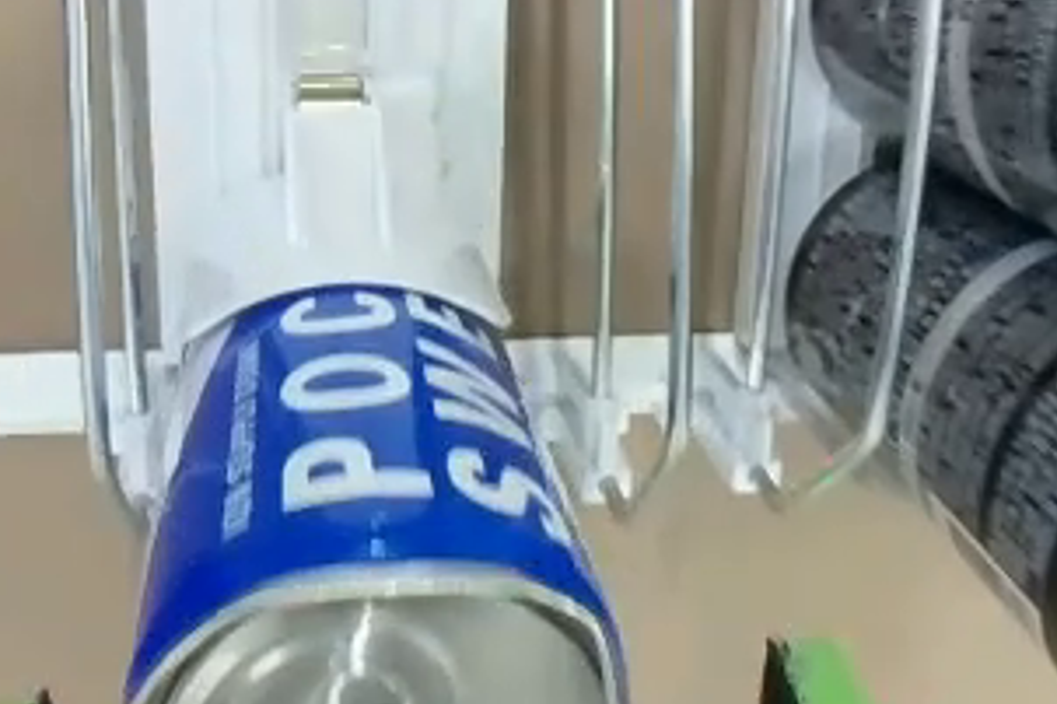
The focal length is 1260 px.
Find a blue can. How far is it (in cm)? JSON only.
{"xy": [376, 691], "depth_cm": 11.2}
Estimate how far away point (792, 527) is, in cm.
27.8
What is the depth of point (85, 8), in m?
0.224
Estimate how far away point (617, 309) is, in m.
0.253
